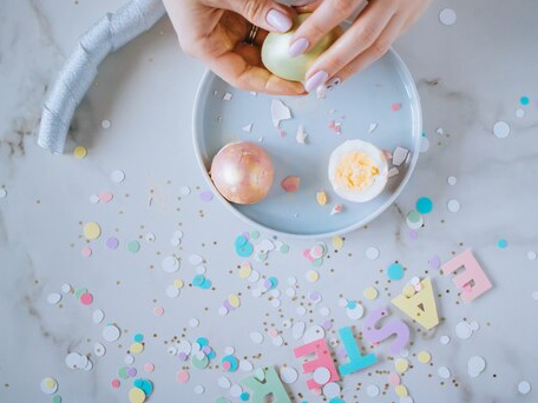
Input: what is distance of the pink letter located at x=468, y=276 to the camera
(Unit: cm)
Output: About 73.3 cm.
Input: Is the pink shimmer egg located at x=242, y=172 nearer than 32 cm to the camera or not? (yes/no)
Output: No.
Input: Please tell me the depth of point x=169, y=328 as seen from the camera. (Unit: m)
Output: About 0.736 m.
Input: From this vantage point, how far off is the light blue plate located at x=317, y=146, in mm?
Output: About 725 mm.
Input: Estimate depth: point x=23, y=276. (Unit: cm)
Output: About 73.9 cm.
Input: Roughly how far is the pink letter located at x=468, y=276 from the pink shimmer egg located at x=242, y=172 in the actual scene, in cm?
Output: About 19.5 cm.
